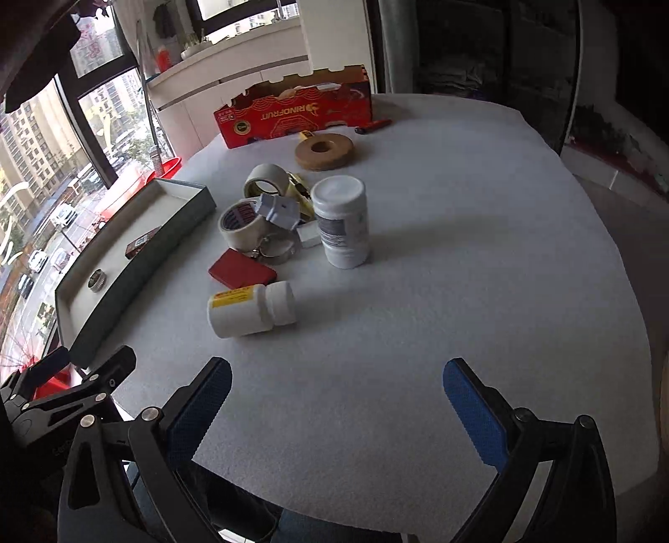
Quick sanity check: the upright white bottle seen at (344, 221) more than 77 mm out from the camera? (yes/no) yes
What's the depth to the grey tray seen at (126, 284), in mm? around 223 mm
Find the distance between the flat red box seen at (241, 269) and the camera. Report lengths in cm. around 22.1 cm
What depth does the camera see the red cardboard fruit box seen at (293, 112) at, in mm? around 377 mm
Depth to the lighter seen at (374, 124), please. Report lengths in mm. around 375 mm
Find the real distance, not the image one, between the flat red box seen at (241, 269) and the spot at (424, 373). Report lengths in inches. around 6.8 in
